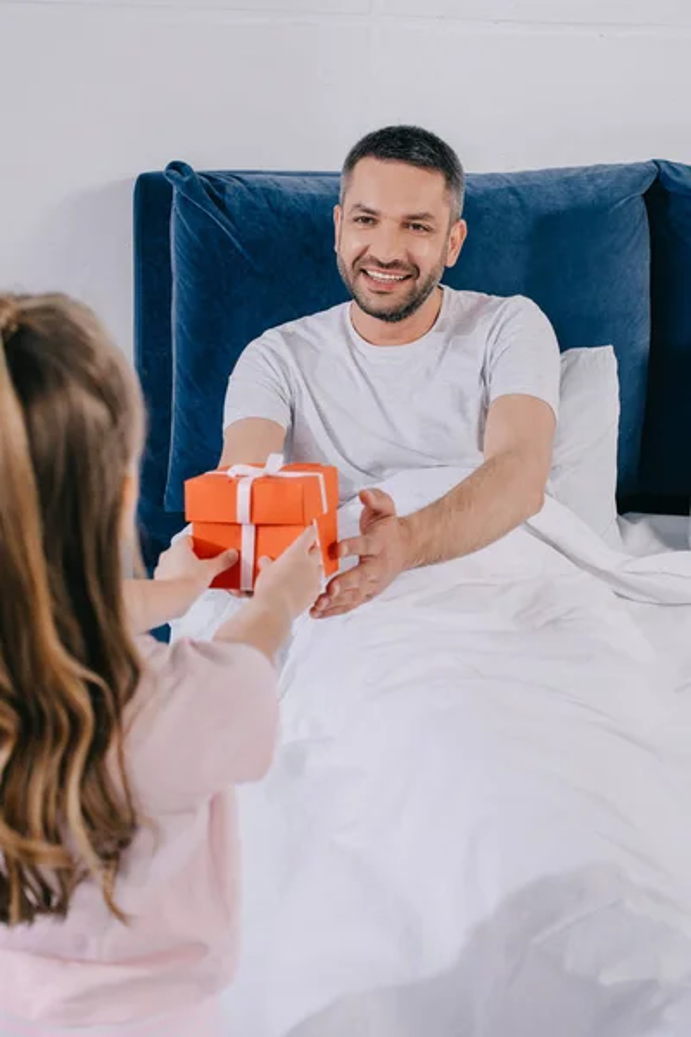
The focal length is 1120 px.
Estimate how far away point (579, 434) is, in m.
1.882
